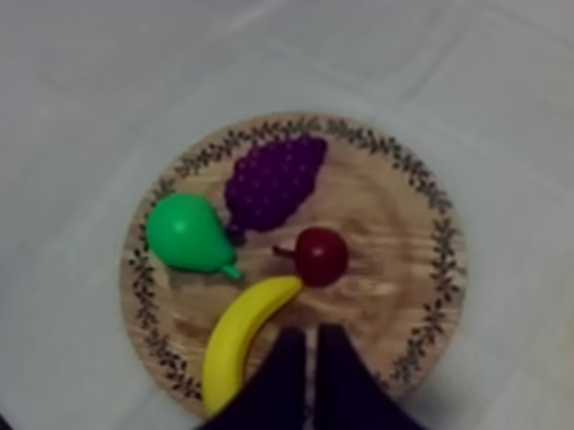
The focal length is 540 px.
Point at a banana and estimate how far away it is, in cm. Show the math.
Location: (269, 294)
Edge pixels: (203, 396), (276, 276)
Apparent size = √((276 − 203)² + (396 − 276)²) = 140 px
True size ≈ 11.3 cm
Distance = focal length × true size ÷ apparent size = 540 × 11.3 ÷ 140 = 43.6 cm
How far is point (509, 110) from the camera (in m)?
0.534
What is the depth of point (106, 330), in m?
0.451
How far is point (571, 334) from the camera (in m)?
0.440
